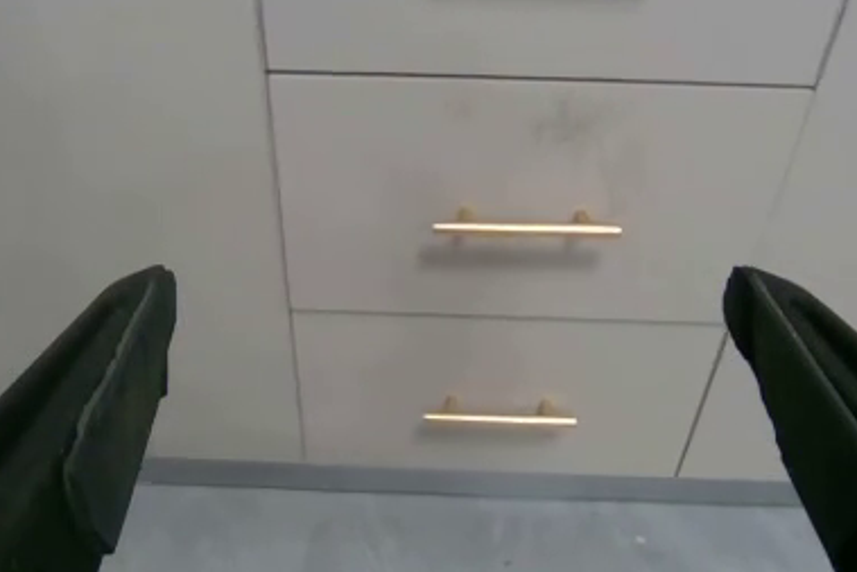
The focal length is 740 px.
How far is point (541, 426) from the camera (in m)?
0.694
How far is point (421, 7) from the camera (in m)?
0.488
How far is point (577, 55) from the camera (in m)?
0.503
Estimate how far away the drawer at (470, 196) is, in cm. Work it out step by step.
True span ≈ 37.5 cm
Edge pixels: (282, 191), (770, 206)
Apparent span = sqrt((770 - 282)^2 + (206 - 191)^2) = 488 px
Distance from the camera = focal length * true span / apparent span = 740 * 37.5 / 488 = 56.9 cm
